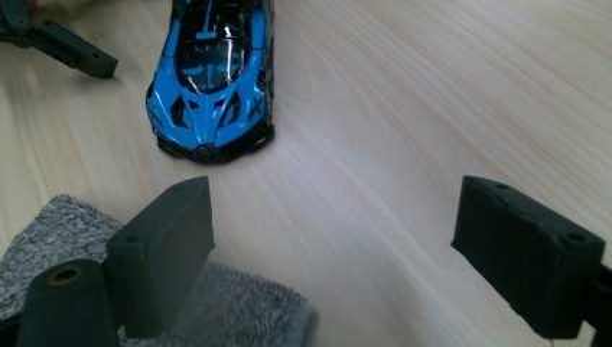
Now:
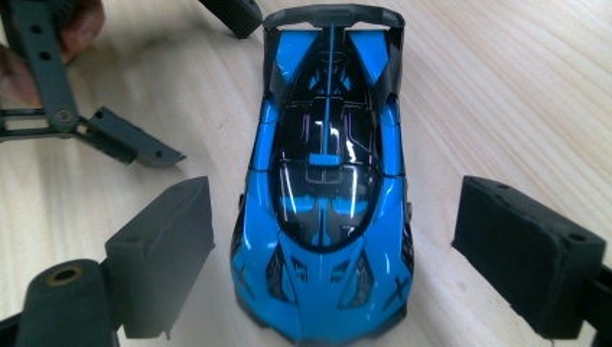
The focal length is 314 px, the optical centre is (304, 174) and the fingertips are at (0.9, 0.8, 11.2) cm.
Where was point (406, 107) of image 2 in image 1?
[283, 22]
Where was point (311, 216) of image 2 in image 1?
[201, 74]
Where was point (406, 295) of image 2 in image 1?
[262, 110]
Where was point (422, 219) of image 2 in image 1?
[291, 86]
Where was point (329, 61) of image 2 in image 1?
out of view
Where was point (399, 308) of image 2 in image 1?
[259, 119]
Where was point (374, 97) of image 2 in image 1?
[249, 2]
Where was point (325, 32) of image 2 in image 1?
out of view
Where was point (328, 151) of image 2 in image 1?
[209, 29]
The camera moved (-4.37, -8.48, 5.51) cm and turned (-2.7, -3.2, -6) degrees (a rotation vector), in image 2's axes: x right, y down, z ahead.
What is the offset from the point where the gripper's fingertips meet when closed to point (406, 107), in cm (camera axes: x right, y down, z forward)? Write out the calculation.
Match in image 1: (283, 22)
Lens distortion: small
With the camera's turn undone = (283, 22) rotated by (2.7, 3.2, 6) degrees = (317, 3)
Parallax in y = 3 - 107 = -104 px
Pixels from centre = 3 - 174 = -171 px
Depth = (focal length * move down - pixels from centre * move ahead) / parallax = (314 * (-8.48) - (-171) * 5.51) / (-104) = (-2662.72 - (-942.21)) / (-104) = -1720.51 / (-104) = 16.5 cm
Right of the camera = (x - centre x) * depth / focal length = (406 - 304) * 16.5 / 314 = 5.4 cm
Down from the camera = (y - centre y) * depth / focal length = (107 - 174) * 16.5 / 314 = -3.5 cm
Offset = (right, down, depth) - fingertips = (5.4, -3.5, 16.5) - (0.9, 0.8, 11.2) = (4.5, -4.3, 5.3) cm
If I closed now, would that point be between the fingertips? no
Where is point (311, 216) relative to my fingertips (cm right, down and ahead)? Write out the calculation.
Match in image 1: (201, 74)
Lens distortion: small
With the camera's turn undone = (201, 74) rotated by (2.7, 3.2, 6) degrees = (230, 50)
Parallax in y = 50 - 216 = -166 px
Pixels from centre = 50 - 174 = -124 px
Depth = (focal length * move down - pixels from centre * move ahead) / parallax = (314 * (-8.48) - (-124) * 5.51) / (-166) = (-2662.72 - (-683.24)) / (-166) = -1979.48 / (-166) = 11.9 cm
Right of the camera = (x - centre x) * depth / focal length = (311 - 304) * 11.9 / 314 = 0.3 cm
Down from the camera = (y - centre y) * depth / focal length = (216 - 174) * 11.9 / 314 = 1.6 cm
Offset = (right, down, depth) - fingertips = (0.3, 1.6, 11.9) - (0.9, 0.8, 11.2) = (-0.6, 0.8, 0.7) cm
If I closed now, would that point be between the fingertips? yes
